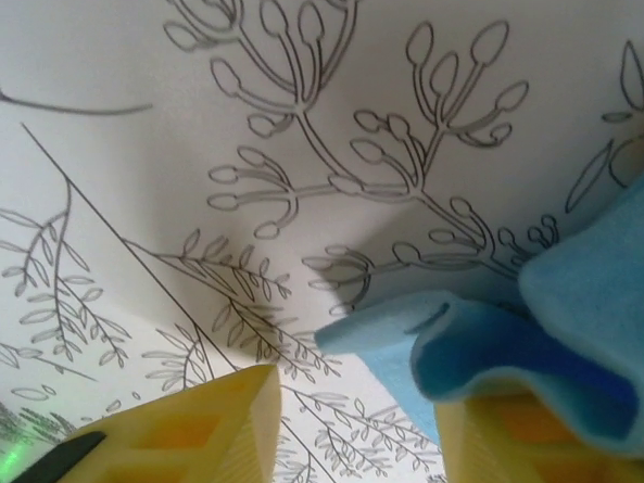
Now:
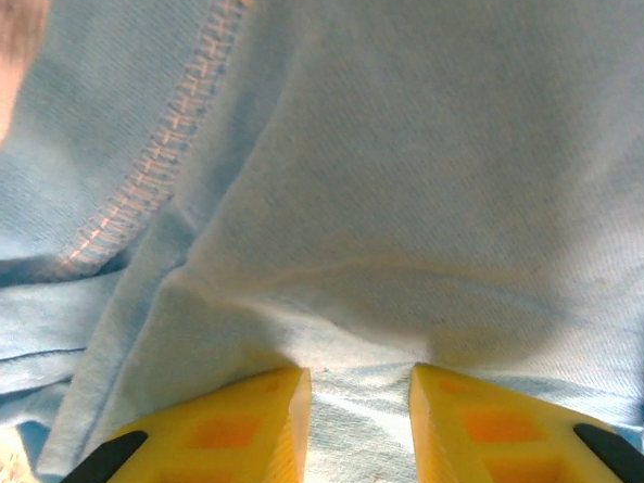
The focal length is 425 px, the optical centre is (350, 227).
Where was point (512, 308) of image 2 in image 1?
out of view
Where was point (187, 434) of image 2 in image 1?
on the gripper
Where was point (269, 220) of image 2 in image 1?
out of view
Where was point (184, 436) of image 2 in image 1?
on the gripper
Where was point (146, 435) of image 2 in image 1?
on the gripper
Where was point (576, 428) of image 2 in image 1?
on the gripper
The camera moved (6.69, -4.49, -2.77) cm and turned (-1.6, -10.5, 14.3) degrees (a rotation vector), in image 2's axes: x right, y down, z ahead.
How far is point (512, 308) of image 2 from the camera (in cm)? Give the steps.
Same point in image 1: out of view, so can't triangulate
Estimated depth ≈ 7.5 cm
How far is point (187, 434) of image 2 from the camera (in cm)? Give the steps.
Same point in image 1: it moves with the camera, so can't triangulate
Estimated depth ≈ 6.4 cm
